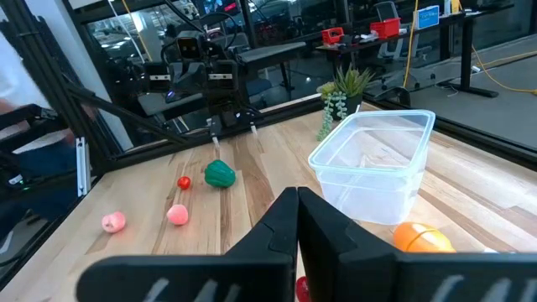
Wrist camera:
What is the up/down distance the TCP must travel in the tool frame to align with the orange toy fruit at (x=418, y=238)? Measure in meters.
Down by 0.108m
I need to center on the red cherry at (x=183, y=183). Shift left or right?
Left
Give me the depth of the orange toy fruit at (x=418, y=238). Measure in meters.
0.251m
How far forward, along the gripper's axis, is the red cherry at (x=183, y=183) from the tips of the jaws? Measure in meters.
0.364m
